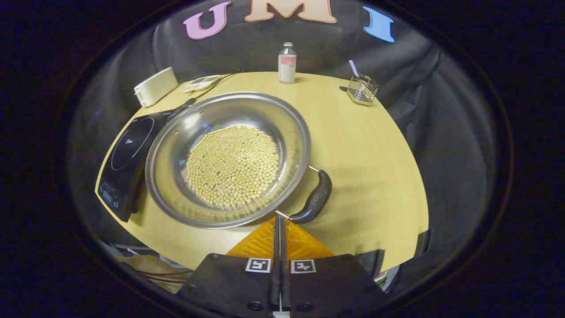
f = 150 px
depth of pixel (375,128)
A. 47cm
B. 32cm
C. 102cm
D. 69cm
B
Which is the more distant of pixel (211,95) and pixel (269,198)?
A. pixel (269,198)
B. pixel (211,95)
B
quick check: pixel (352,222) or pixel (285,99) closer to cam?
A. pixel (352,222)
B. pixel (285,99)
A
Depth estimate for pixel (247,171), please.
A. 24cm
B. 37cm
A
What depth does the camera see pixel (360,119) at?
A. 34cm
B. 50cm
A
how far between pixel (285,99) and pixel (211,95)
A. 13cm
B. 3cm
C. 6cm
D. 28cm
D
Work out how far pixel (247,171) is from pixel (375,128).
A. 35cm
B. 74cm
A
